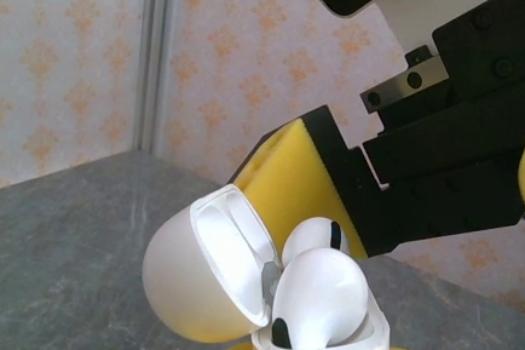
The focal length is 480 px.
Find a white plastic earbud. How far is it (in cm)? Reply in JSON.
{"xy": [321, 297], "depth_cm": 7.0}
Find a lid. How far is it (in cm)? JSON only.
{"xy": [206, 281], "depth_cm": 6.2}
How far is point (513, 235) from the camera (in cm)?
69.4
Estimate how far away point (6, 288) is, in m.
0.47
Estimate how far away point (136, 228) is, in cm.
62.3
